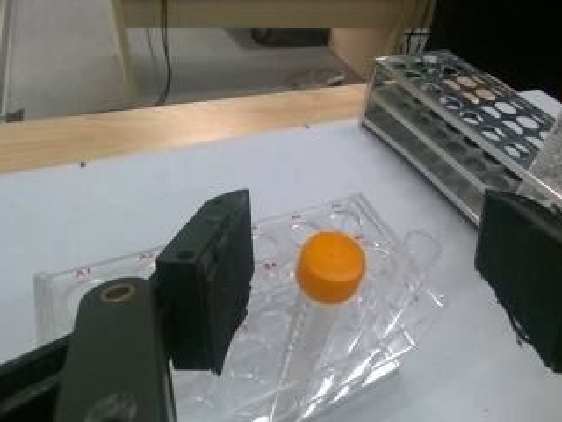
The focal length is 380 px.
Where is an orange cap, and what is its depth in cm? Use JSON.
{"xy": [331, 268], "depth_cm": 11.4}
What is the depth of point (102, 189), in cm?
28.1
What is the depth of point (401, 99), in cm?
36.4
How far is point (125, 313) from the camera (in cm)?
6.4
